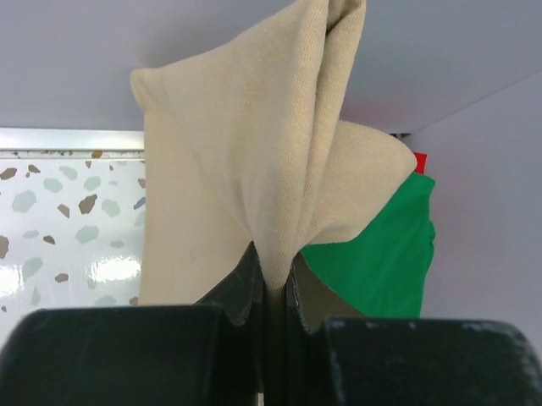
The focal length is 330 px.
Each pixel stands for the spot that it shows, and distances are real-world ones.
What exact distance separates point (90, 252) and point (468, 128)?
419 millimetres

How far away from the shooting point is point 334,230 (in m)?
0.139

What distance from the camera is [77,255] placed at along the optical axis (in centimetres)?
29.8

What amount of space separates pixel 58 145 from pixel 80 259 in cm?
10.9

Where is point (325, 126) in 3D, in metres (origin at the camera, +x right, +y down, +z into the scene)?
(0.015, -0.026, 0.108)

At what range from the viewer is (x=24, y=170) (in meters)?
0.293

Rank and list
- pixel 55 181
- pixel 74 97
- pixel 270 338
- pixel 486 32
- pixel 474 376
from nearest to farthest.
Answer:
pixel 474 376 < pixel 270 338 < pixel 486 32 < pixel 74 97 < pixel 55 181

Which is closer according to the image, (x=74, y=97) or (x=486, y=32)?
(x=486, y=32)

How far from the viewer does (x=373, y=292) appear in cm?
30.8

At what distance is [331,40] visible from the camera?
106 mm

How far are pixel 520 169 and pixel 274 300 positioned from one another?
346 mm

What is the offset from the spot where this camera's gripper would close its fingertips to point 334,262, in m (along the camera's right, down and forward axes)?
(0.052, 0.031, 0.152)

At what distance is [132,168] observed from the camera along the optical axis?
1.068 ft

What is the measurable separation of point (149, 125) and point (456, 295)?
38.0 cm

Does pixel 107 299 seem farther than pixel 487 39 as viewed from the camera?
Yes

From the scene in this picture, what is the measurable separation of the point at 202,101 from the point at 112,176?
7.74 inches

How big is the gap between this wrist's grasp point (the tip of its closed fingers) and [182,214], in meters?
0.095

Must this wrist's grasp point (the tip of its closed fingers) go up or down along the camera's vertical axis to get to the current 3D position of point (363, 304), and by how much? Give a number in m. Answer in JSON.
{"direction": "down", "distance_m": 0.070}

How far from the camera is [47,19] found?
0.578 ft

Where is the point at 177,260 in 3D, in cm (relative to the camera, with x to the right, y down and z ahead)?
(-6.9, 3.5, 22.7)

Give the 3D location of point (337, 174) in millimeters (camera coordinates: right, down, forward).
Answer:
(24, -14, 137)

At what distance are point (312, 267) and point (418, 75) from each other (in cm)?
19.0

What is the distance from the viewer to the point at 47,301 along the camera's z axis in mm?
286

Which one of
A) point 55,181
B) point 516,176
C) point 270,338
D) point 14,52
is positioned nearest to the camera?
point 270,338

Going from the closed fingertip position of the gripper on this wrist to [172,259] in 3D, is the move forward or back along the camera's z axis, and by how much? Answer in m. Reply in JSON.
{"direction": "forward", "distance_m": 0.084}

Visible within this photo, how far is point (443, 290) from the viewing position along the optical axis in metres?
0.411

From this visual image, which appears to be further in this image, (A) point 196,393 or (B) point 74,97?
(B) point 74,97
